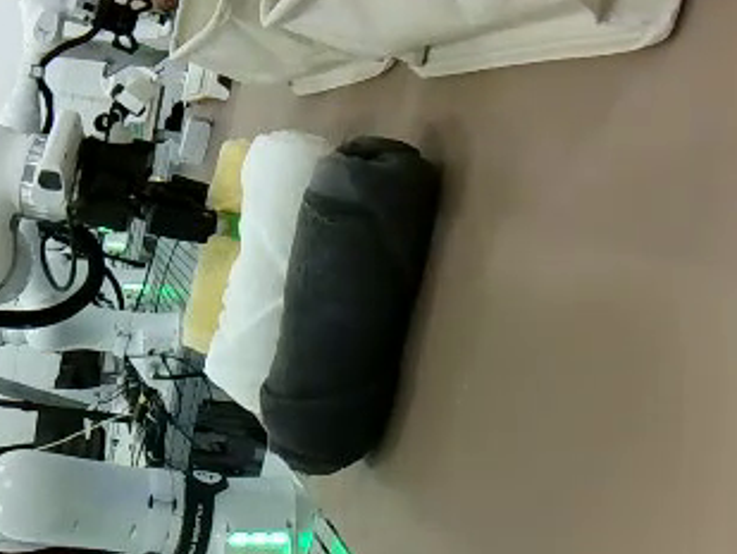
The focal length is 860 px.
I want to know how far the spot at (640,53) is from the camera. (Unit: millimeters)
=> 370
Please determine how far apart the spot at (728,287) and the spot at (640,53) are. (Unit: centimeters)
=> 12.5
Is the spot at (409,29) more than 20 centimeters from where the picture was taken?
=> yes
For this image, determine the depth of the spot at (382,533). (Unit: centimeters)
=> 52.1
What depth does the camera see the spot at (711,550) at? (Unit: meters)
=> 0.278
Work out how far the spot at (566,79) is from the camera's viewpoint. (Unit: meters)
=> 0.426
